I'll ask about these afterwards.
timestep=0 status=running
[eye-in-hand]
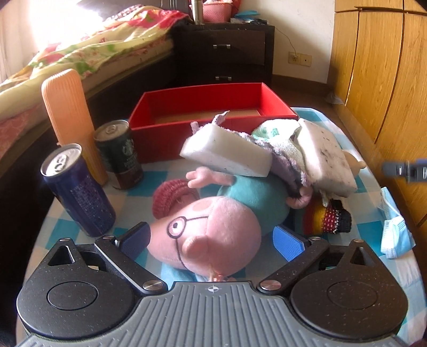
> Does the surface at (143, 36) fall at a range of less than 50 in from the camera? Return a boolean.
True
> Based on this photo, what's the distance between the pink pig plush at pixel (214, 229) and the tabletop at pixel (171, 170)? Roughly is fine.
7 in.
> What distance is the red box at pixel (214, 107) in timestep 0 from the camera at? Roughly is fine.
18 in.
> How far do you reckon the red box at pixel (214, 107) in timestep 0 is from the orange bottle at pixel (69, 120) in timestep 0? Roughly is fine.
13 in.
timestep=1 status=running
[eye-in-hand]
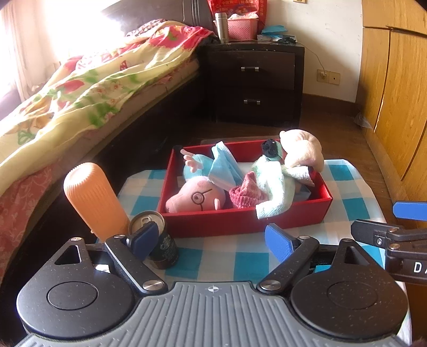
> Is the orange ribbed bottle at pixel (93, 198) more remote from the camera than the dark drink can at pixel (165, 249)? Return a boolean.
False
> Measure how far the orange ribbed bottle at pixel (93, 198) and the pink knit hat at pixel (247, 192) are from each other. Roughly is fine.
8 in.
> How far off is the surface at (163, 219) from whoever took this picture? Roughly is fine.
10 in.
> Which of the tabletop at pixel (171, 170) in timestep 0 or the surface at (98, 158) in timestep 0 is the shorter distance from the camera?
The surface at (98, 158) in timestep 0.
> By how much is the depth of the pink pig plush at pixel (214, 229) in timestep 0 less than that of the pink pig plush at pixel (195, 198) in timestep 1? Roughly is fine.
7 in.
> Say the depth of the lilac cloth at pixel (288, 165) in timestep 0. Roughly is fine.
7 in.
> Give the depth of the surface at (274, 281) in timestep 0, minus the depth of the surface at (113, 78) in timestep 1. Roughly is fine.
-19 in.
